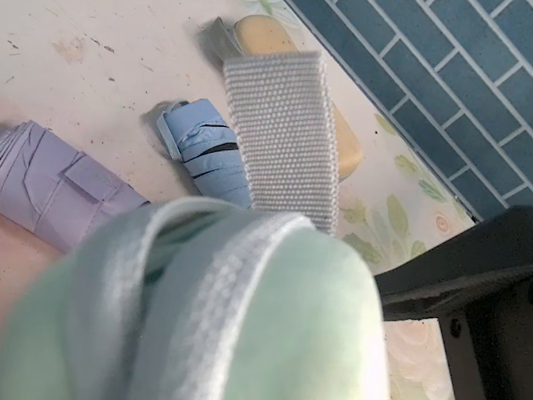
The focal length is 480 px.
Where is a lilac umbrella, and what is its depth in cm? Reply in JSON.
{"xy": [49, 188], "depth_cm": 30.1}
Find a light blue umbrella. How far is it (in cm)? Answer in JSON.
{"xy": [205, 160], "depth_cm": 38.3}
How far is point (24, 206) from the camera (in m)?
0.29
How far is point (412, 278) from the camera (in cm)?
15.1
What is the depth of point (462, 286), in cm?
14.6
